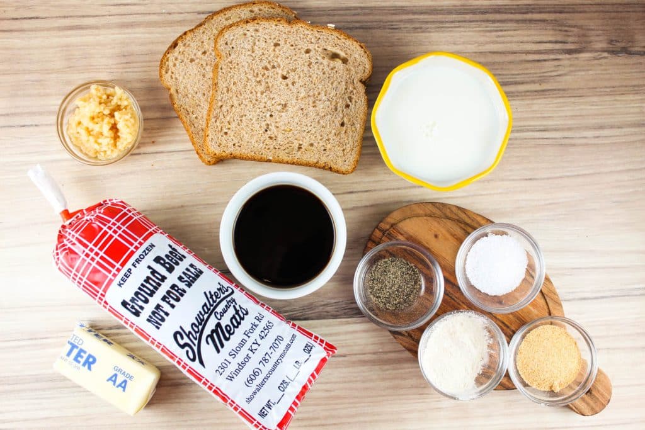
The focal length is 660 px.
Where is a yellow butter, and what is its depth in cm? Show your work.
Position in the image: (108, 369)
Opposite edges: (65, 345), (152, 396)
Apparent span = √((152 - 65)² + (396 - 345)²) = 101 px
Physical span ≈ 7.3 cm
Depth = focal length · physical span / apparent span = 660 · 7.3 / 101 = 47.7 cm
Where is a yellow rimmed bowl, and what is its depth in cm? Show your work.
Position in the image: (390, 112)
Opposite edges: (371, 125), (512, 118)
Apparent span = √((512 - 371)² + (125 - 118)²) = 141 px
Physical span ≈ 10.1 cm
Depth = focal length · physical span / apparent span = 660 · 10.1 / 141 = 47.3 cm
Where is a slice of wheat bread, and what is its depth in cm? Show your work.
Position in the image: (288, 94)
Opposite edges: (213, 80), (366, 111)
Apparent span = √((366 - 213)² + (111 - 80)²) = 156 px
Physical span ≈ 11.5 cm
Depth = focal length · physical span / apparent span = 660 · 11.5 / 156 = 48.7 cm
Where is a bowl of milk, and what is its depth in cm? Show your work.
Position in the image: (441, 120)
Opposite edges: (376, 99), (506, 143)
Apparent span = √((506 - 376)² + (143 - 99)²) = 137 px
Physical span ≈ 9.9 cm
Depth = focal length · physical span / apparent span = 660 · 9.9 / 137 = 47.7 cm
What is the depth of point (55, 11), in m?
0.494
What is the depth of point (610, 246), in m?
0.503
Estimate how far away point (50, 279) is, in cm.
49.5
